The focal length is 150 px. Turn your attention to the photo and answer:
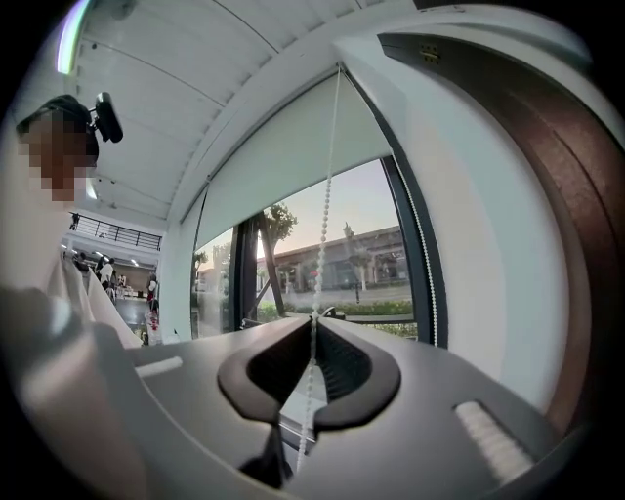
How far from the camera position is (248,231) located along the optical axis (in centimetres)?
81.1

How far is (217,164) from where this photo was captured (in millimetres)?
1291

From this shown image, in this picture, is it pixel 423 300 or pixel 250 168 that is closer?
pixel 423 300

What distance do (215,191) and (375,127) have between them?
1.372 meters

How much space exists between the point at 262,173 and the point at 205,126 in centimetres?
126.7

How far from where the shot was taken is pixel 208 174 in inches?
54.98

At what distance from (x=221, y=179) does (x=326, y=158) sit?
1164 mm

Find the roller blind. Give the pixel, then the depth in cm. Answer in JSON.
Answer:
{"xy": [292, 157], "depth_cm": 62.8}

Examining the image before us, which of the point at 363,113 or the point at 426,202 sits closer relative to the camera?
the point at 426,202

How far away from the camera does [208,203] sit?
1.203m

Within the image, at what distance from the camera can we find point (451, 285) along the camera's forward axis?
26.0 cm

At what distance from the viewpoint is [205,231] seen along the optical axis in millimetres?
1069

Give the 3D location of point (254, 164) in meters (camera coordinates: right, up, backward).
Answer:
(-0.395, 0.525, -0.832)

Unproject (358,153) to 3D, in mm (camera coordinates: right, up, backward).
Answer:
(146, 319, -447)

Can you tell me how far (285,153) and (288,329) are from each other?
2.606 ft

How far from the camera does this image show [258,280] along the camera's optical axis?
0.720m

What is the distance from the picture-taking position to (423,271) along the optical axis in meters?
0.322

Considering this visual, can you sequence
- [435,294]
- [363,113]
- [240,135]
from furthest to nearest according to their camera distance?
[240,135] → [363,113] → [435,294]
